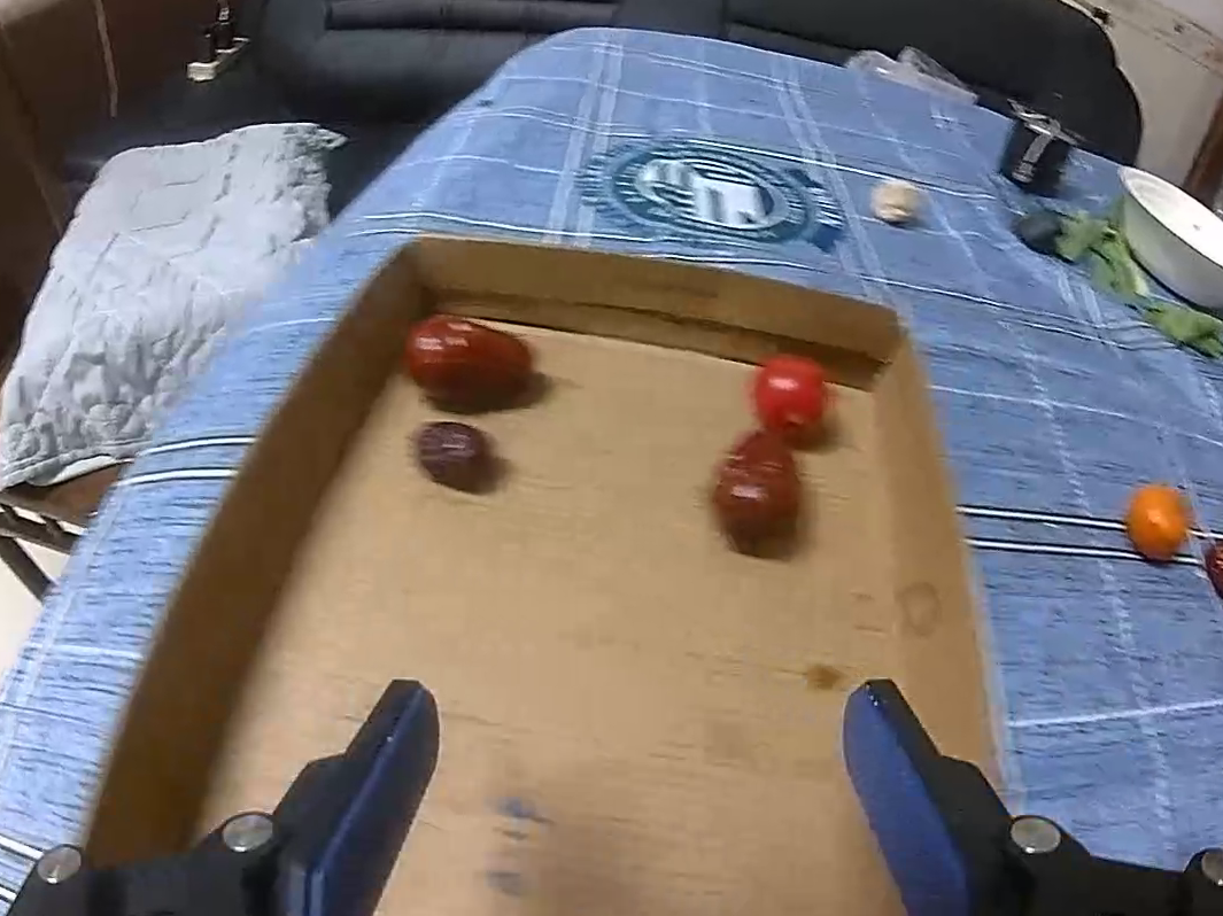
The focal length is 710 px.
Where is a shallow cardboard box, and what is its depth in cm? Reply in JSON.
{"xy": [937, 495], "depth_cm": 20.7}
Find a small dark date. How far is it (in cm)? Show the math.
Position in the image: (449, 449)
Edges: (415, 457), (496, 457)
Apparent size = 496 - 415 = 81 px
Physical size ≈ 2.6 cm
Distance = focal length * physical size / apparent size = 710 * 2.6 / 81 = 22.8 cm
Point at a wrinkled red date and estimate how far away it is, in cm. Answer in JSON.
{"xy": [753, 495], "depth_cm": 20.6}
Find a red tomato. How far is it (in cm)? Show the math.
Position in the image: (788, 391)
Edges: (752, 388), (829, 411)
Apparent size = sqrt((829 - 752)^2 + (411 - 388)^2) = 80 px
Physical size ≈ 2.8 cm
Distance = focal length * physical size / apparent size = 710 * 2.8 / 80 = 24.8 cm
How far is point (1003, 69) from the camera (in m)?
1.007
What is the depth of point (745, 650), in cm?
19.7
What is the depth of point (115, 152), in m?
0.878
